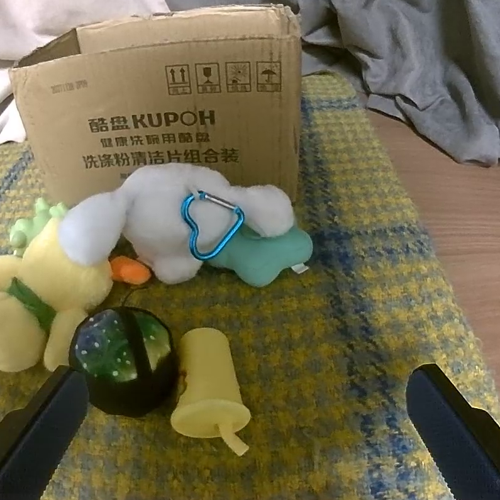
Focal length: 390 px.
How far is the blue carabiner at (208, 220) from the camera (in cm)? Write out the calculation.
Real span ≈ 3.9 cm
Edge pixels: (192, 254), (220, 198)
Apparent span = sqrt((220 - 192)^2 + (254 - 198)^2) = 63 px
Depth = focal length * real span / apparent span = 390 * 3.9 / 63 = 24.1 cm
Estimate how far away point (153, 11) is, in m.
0.486
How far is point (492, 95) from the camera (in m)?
0.362
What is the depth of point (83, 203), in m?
0.216
